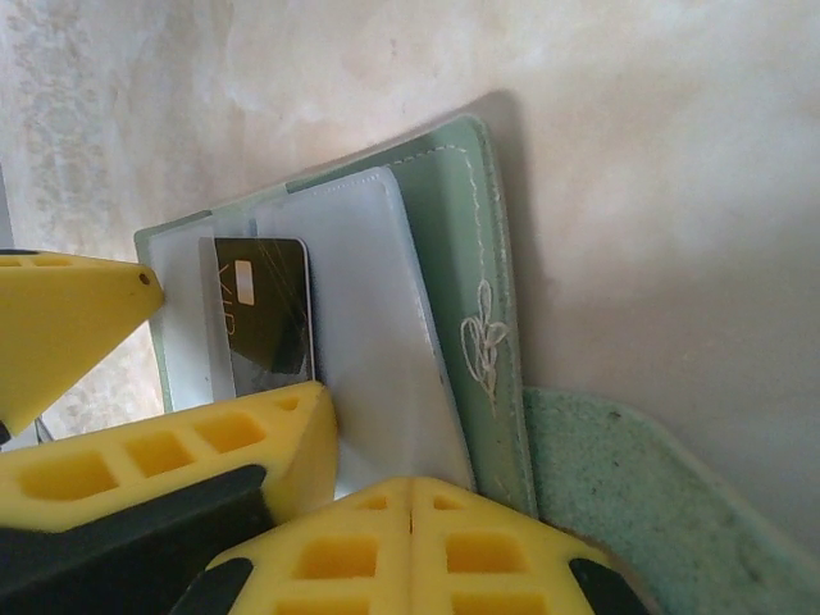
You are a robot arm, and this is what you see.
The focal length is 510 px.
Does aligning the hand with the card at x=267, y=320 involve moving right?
no

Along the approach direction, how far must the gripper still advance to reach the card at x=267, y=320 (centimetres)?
3.9 centimetres forward.

